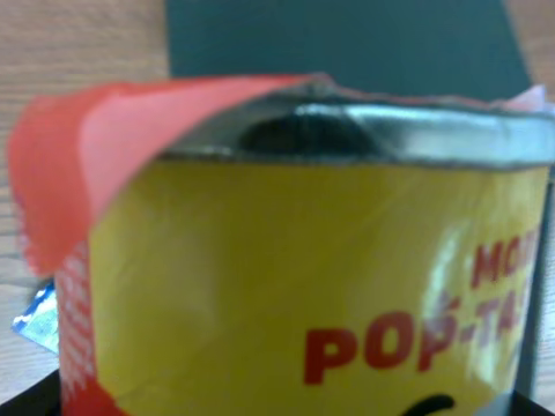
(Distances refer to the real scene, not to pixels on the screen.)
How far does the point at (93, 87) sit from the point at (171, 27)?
Going straight from the point at (171, 27) to the point at (93, 87) covers 6.0 cm.
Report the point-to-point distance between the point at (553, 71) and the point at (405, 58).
Taking depth into account, the point at (553, 71) and the point at (405, 58) are 11.9 cm apart.
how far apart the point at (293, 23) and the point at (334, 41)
The straight-line distance between the point at (293, 23) and the point at (334, 41) is 3.0 cm.
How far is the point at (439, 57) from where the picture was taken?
Seen from the camera, the point at (439, 57) lies at a depth of 26.1 cm.
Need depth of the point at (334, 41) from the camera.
Looking through the camera, the point at (334, 41) is about 24.5 cm away.
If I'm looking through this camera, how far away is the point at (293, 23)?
The scene depth at the point at (293, 23) is 23.8 cm.
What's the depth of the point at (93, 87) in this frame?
In camera coordinates, the point at (93, 87) has a depth of 22.5 cm.
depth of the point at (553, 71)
Relative to the camera, the point at (553, 71) sits at a depth of 27.9 cm.
